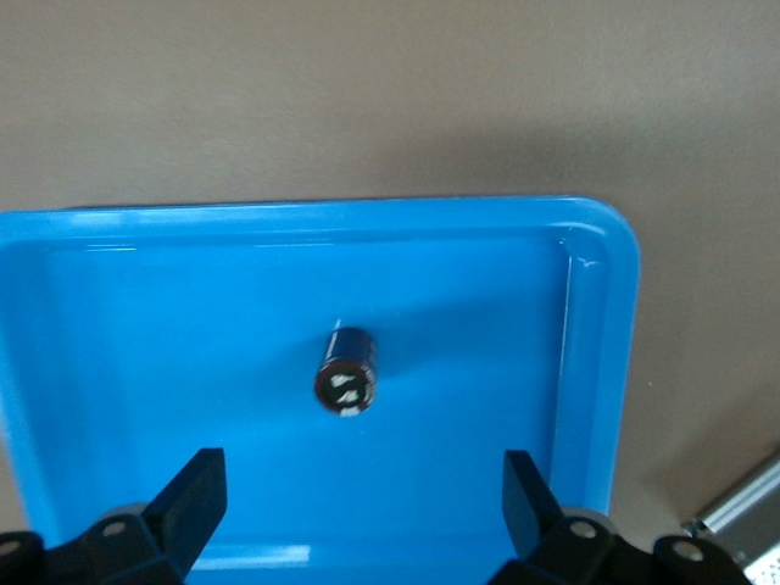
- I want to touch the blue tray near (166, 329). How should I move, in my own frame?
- Left 118 millimeters, then up 35 millimeters, then forward 105 millimeters.
